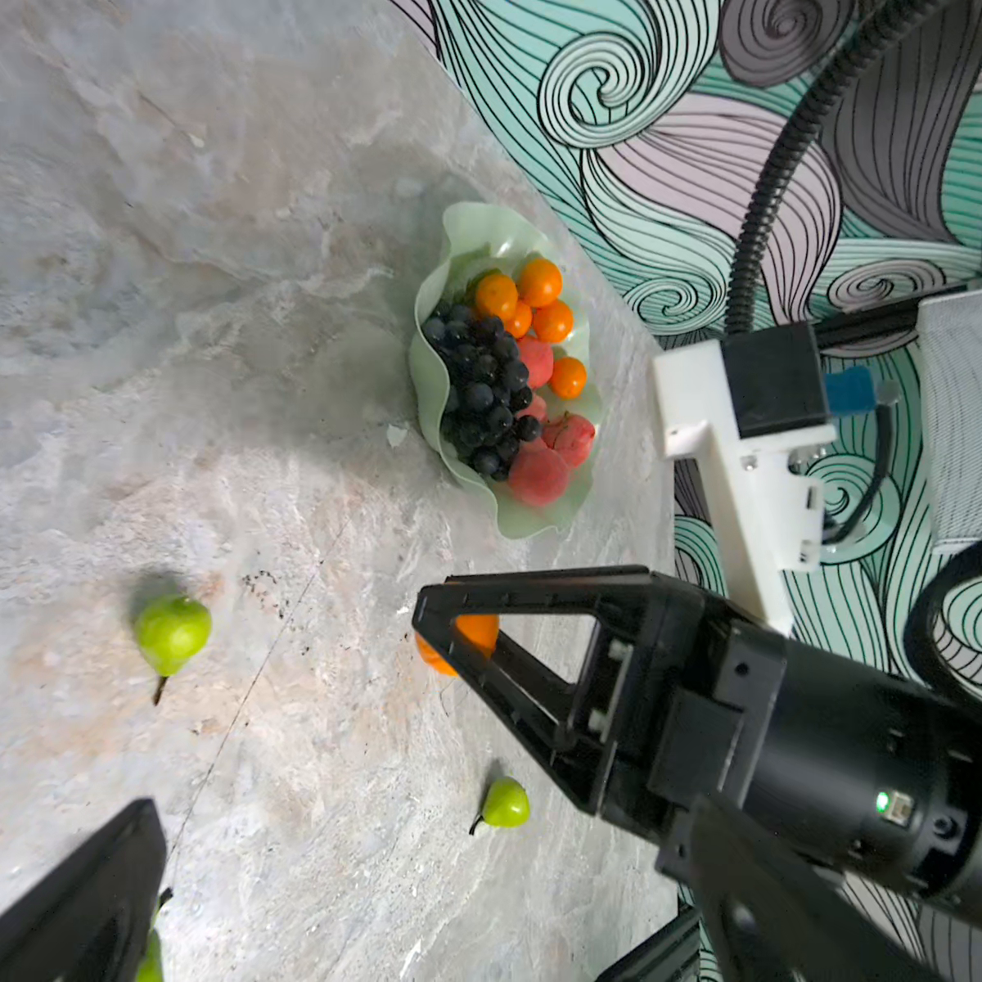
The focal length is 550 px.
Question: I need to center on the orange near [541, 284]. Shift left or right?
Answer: right

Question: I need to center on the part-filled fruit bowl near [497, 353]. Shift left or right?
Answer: right

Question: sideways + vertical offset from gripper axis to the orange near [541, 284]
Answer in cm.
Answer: right by 9.0, up by 4.0

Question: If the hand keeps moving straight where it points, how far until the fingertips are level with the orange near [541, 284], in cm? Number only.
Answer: 38.0

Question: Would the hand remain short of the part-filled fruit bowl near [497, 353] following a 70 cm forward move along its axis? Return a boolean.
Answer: False

